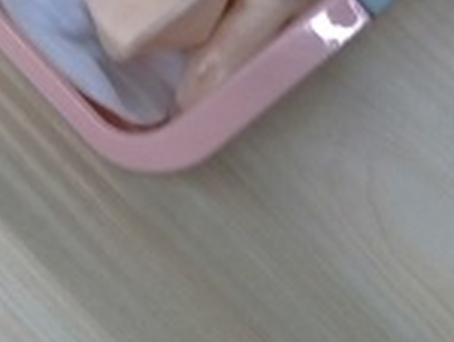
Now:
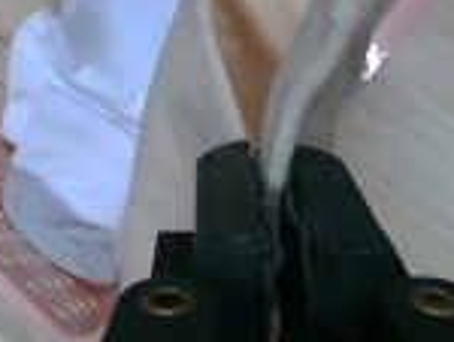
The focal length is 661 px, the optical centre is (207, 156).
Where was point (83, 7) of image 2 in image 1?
out of view
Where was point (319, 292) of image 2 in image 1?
on the gripper
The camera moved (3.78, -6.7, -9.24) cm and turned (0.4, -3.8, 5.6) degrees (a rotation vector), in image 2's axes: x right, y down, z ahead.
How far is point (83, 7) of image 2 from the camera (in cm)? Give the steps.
Same point in image 1: out of view, so can't triangulate
Depth by eye ≈ 31.0 cm
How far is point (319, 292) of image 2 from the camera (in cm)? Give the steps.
Same point in image 1: it moves with the camera, so can't triangulate
Depth by eye ≈ 7.7 cm
